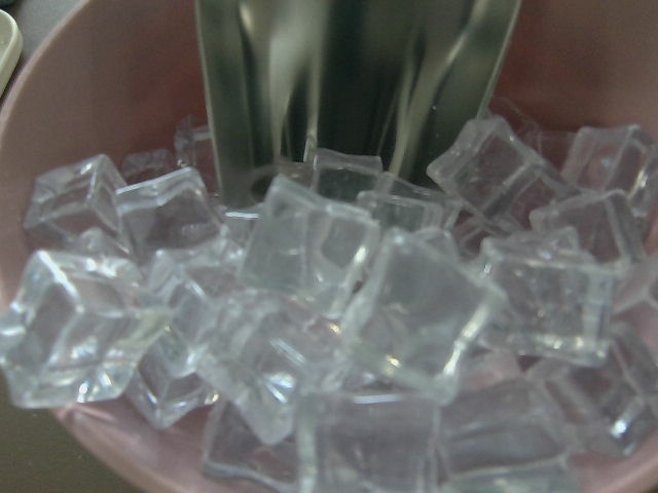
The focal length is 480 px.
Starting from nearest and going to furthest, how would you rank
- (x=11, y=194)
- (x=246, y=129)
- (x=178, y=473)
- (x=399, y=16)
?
(x=178, y=473), (x=11, y=194), (x=399, y=16), (x=246, y=129)

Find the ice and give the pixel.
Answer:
(329,299)

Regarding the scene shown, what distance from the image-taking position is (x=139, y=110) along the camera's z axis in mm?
170

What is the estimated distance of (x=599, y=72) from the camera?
0.560 feet

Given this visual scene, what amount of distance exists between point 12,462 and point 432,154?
0.644 feet

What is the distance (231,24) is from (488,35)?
0.08 m

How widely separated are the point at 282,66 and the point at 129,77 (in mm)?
53

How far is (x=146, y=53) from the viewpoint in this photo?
0.541 feet

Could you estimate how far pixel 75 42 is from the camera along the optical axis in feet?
0.48

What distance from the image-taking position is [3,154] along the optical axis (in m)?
0.12

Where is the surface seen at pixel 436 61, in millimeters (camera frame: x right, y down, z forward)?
(35, -61, 155)

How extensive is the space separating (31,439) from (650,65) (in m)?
0.26

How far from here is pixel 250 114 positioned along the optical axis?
165mm

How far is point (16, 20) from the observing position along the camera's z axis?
0.30m

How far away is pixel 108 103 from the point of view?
15.8 centimetres

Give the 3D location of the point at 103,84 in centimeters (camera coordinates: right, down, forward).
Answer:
(-7.3, -5.3, 15.5)

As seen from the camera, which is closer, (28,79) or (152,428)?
(152,428)

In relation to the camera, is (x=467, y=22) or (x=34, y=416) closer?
(x=467, y=22)
